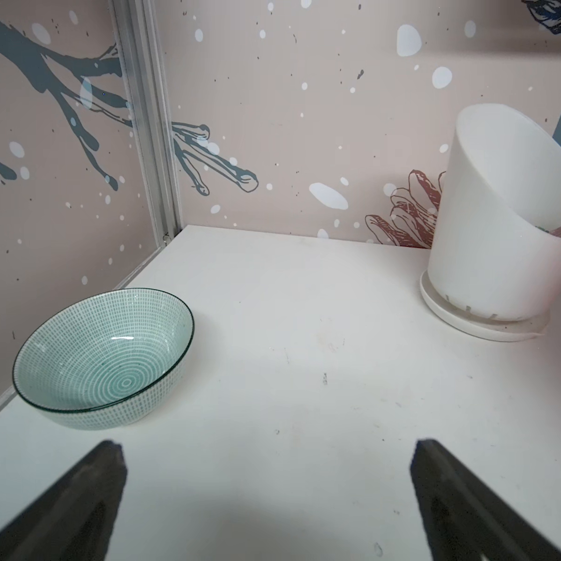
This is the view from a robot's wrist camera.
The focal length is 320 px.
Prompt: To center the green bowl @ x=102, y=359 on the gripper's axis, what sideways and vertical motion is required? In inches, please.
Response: Left: 5.3 in, down: 3.3 in.

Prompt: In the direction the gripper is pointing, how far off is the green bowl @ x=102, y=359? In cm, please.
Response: 13.4 cm.

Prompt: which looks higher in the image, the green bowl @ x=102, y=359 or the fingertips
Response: The green bowl @ x=102, y=359.

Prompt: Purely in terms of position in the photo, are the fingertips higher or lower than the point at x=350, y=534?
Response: Higher.

